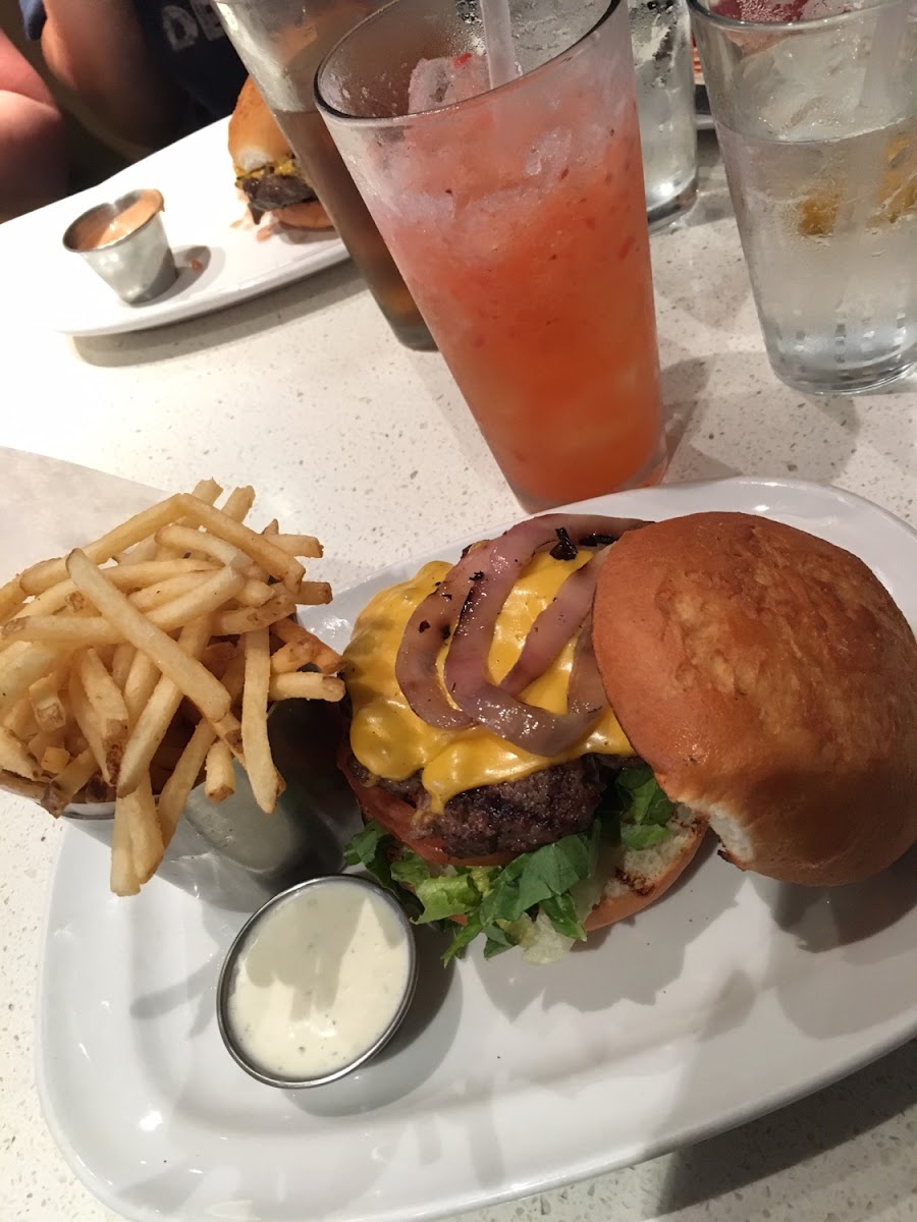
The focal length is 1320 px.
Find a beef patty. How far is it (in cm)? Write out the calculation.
Position in the image: (513, 807)
Endpoints: (359, 780), (632, 760)
Apparent size = √((632 - 359)² + (780 - 760)²) = 274 px
Real size ≈ 8.8 cm
Depth = focal length · real size / apparent size = 1320 · 8.8 / 274 = 42.4 cm
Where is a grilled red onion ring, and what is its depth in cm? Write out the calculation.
Position in the image: (476, 630)
Endpoints: (459, 728), (544, 515)
Apparent size = √((544 - 459)² + (728 - 515)²) = 229 px
Real size ≈ 7.6 cm
Depth = focal length · real size / apparent size = 1320 · 7.6 / 229 = 43.8 cm
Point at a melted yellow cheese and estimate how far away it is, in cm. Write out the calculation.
Position in the image: (477, 744)
Endpoints: (353, 717), (570, 666)
Apparent size = √((570 - 353)² + (717 - 666)²) = 223 px
Real size ≈ 7.5 cm
Depth = focal length · real size / apparent size = 1320 · 7.5 / 223 = 44.4 cm
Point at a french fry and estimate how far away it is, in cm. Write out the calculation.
Position in the image: (118, 579)
Endpoints: (18, 611), (212, 562)
Apparent size = √((212 - 18)² + (611 - 562)²) = 200 px
Real size ≈ 6.4 cm
Depth = focal length · real size / apparent size = 1320 · 6.4 / 200 = 42.2 cm
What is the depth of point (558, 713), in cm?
41.6
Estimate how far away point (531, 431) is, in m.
0.499
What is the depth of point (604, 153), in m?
0.430
